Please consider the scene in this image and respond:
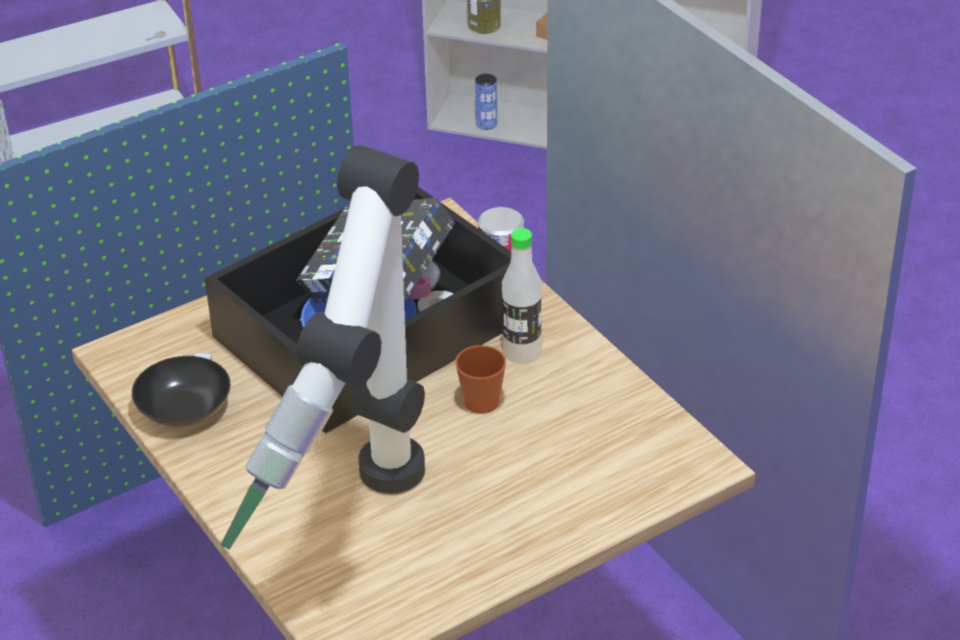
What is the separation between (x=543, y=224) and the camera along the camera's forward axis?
14.737 feet

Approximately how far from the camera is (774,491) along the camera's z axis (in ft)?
10.659

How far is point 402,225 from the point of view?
9.884 feet

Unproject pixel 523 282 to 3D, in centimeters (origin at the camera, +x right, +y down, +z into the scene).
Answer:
(6.6, -5.7, 295.7)

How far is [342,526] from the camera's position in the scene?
279.0 centimetres

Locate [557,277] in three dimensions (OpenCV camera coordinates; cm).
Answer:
(14.4, -7.9, 362.8)

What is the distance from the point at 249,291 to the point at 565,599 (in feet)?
3.022

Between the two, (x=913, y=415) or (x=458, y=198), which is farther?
(x=458, y=198)

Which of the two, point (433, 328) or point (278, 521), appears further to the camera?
point (433, 328)

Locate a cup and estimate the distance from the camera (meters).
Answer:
(481,377), 2.908 meters

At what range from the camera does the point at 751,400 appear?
3.204 m

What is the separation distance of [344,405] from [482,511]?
0.283 meters

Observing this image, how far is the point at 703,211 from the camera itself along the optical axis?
3115mm

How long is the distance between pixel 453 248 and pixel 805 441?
2.114 ft

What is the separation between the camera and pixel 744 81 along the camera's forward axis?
2.887 meters

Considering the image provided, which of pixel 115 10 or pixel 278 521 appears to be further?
pixel 115 10

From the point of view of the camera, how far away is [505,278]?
2.975 meters

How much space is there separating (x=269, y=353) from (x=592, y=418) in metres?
0.499
